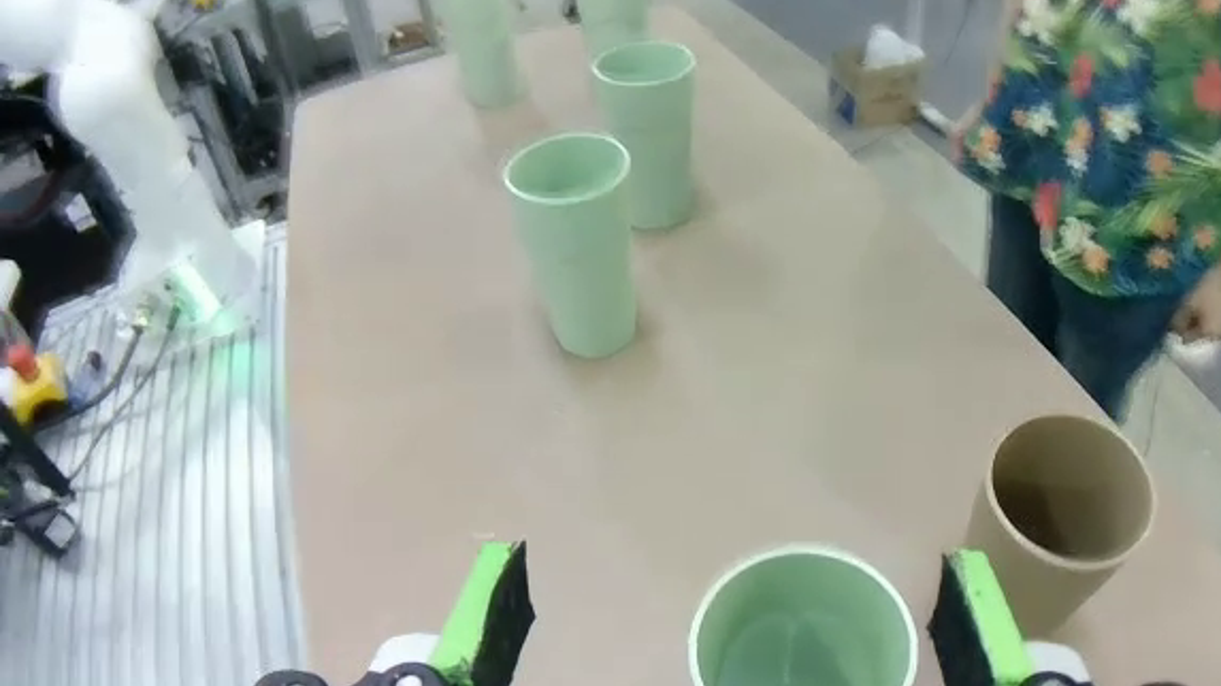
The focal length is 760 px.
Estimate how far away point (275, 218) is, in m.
2.260
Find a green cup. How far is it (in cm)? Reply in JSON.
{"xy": [593, 260], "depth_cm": 53.8}
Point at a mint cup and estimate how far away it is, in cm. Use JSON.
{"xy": [650, 122], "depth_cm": 63.1}
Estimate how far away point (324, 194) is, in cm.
81.6
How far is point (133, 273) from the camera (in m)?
0.818
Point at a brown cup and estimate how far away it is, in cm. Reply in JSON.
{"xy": [1062, 510], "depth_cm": 37.1}
